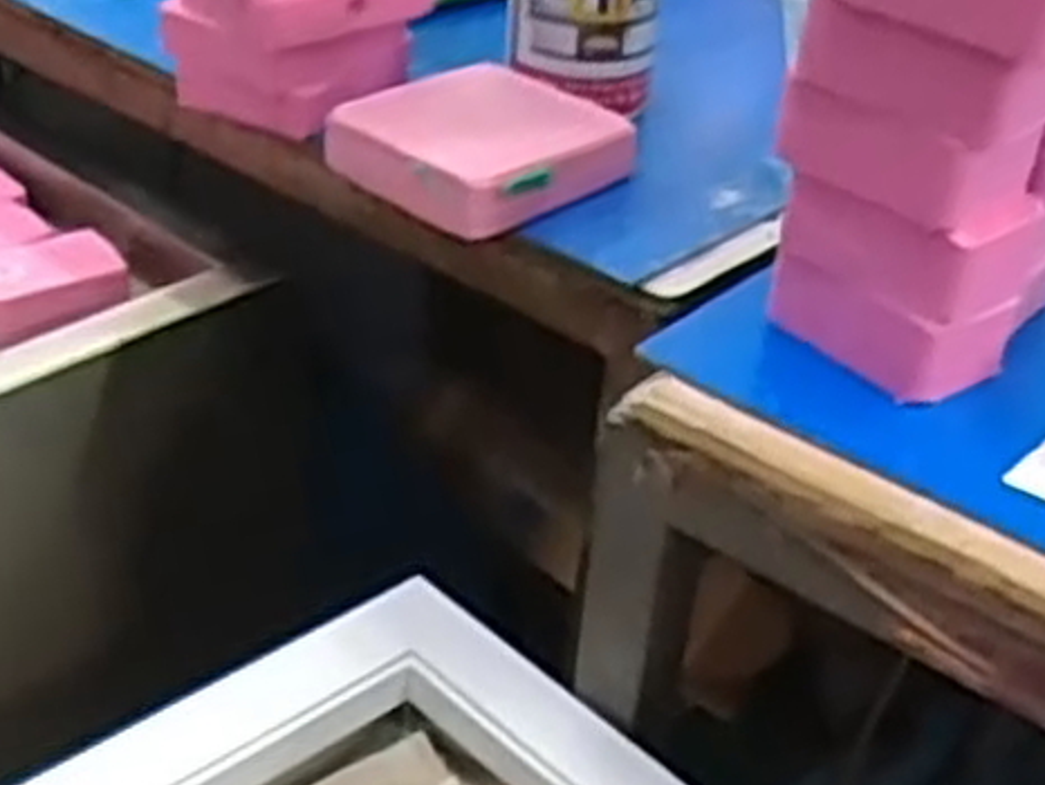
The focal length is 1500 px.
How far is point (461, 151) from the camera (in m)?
0.592
